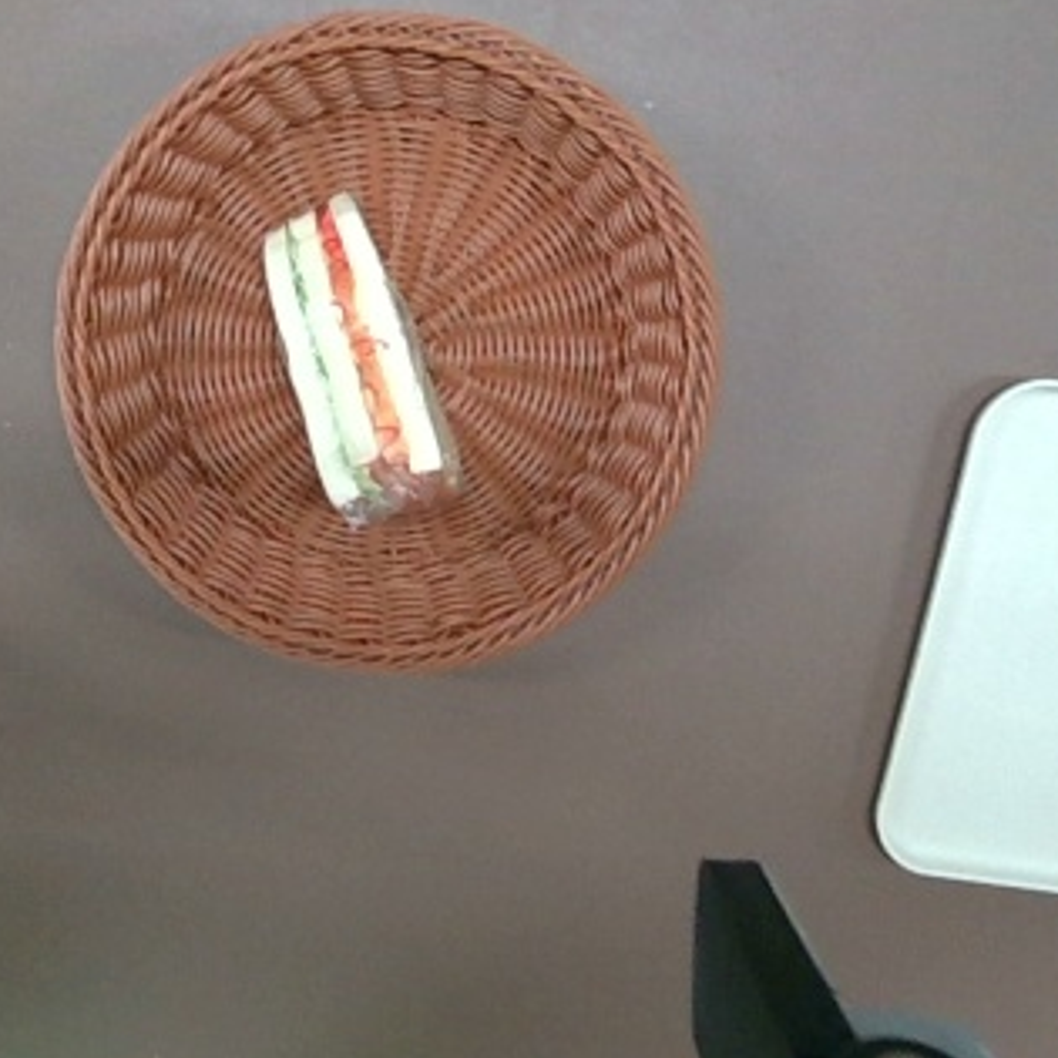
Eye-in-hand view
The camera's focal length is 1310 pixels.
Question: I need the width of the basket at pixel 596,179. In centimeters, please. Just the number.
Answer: 29.2

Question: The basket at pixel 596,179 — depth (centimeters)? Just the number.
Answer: 57.9

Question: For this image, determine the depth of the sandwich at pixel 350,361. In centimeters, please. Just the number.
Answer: 53.6

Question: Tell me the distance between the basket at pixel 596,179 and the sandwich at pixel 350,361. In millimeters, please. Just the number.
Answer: 142

